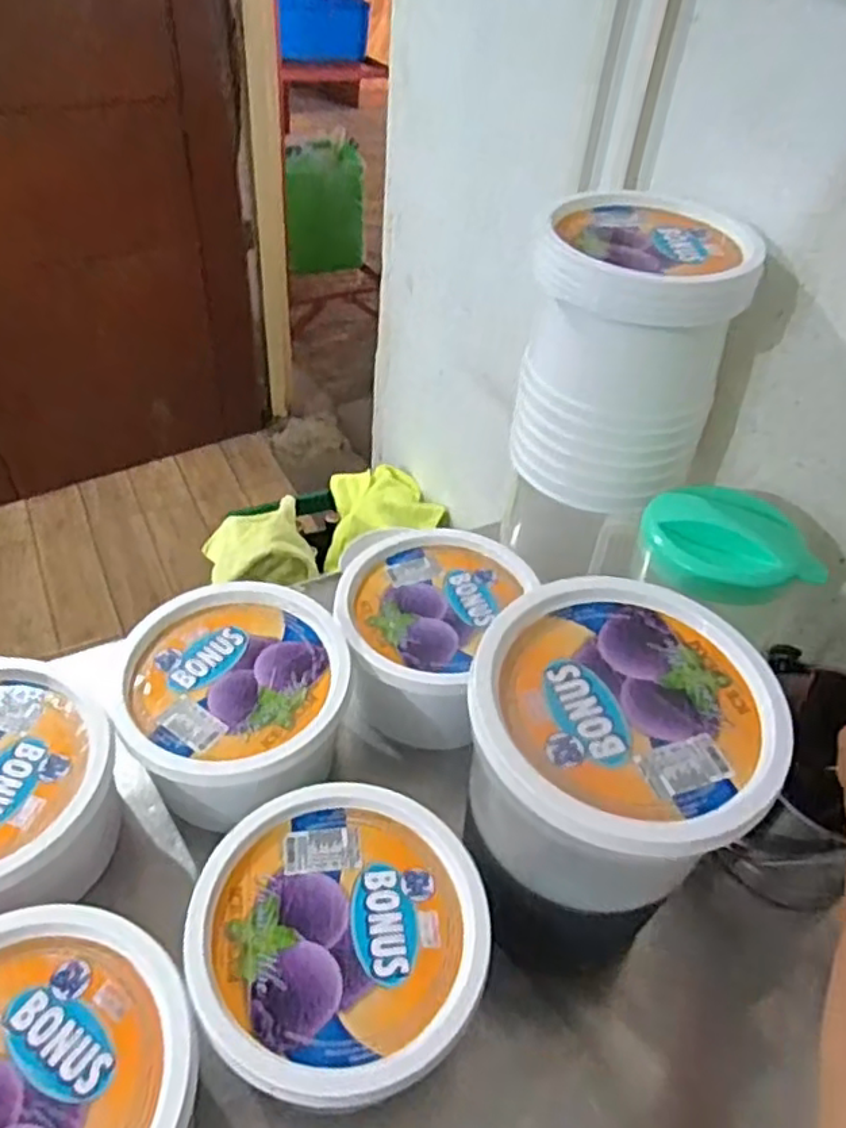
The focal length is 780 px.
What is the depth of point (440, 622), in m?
0.622
